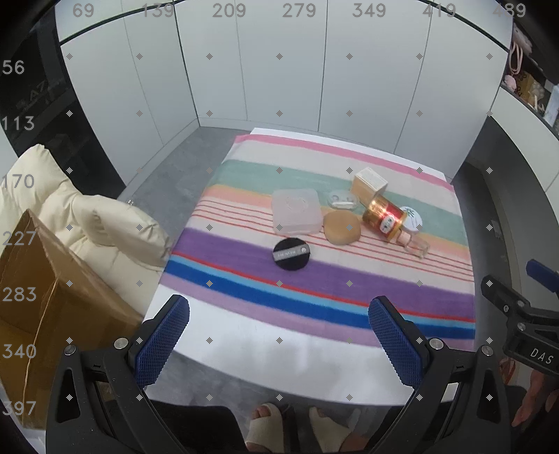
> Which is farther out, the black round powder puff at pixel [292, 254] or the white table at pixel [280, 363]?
the black round powder puff
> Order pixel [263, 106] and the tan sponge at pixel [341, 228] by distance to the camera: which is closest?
the tan sponge at pixel [341, 228]
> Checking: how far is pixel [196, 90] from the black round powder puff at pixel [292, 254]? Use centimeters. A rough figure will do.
142 cm
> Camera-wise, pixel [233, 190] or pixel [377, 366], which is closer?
pixel [377, 366]
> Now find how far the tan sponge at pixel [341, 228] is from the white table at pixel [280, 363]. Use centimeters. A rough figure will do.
22 cm
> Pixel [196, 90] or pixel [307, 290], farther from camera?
pixel [196, 90]
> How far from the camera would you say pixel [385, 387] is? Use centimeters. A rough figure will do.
21 cm
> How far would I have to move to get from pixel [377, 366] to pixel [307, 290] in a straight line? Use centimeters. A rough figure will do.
15 cm
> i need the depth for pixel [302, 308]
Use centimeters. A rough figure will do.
28 cm
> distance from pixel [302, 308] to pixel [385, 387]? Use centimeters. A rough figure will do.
17 cm
